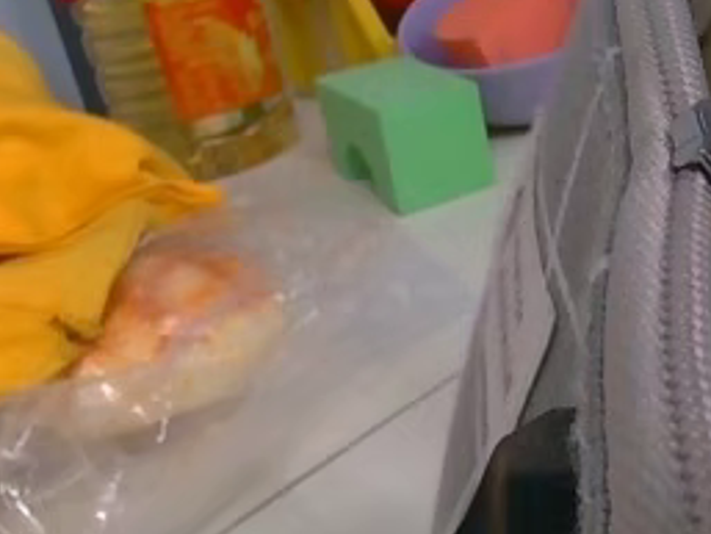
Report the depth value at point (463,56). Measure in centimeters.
56.4
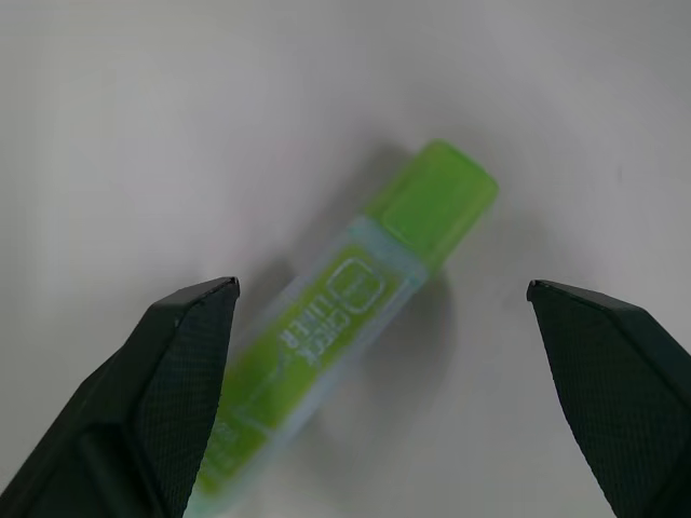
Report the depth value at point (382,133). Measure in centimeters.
12.6
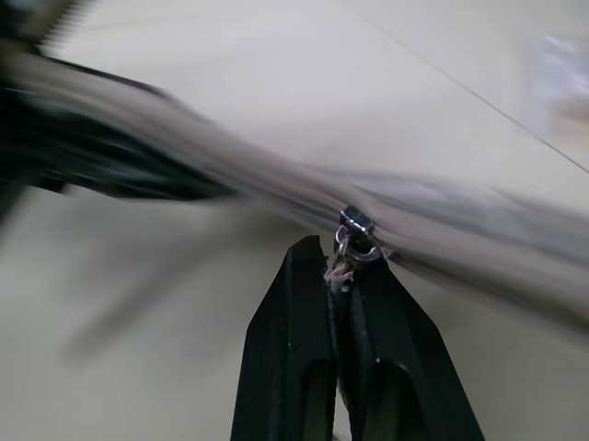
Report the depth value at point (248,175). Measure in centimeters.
8.7
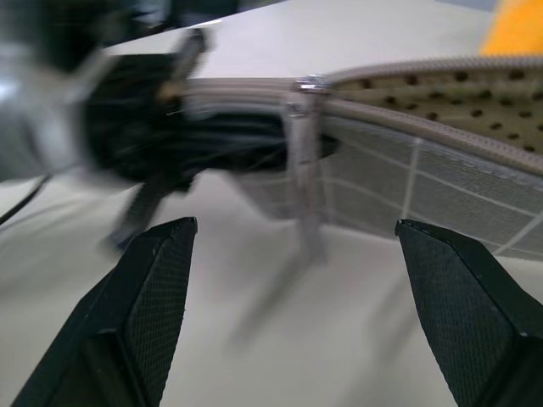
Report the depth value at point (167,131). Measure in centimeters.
13.5
